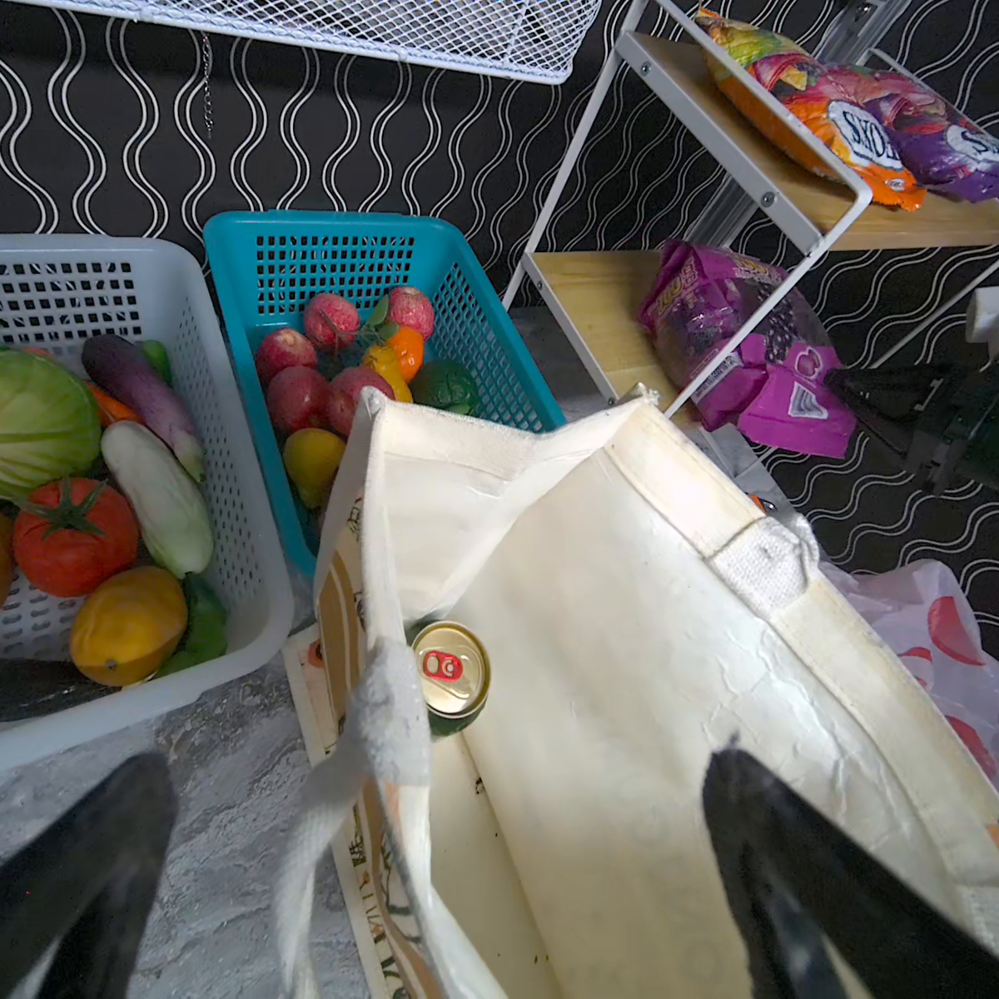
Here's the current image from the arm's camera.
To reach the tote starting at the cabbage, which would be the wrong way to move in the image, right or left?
left
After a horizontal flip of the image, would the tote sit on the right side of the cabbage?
no
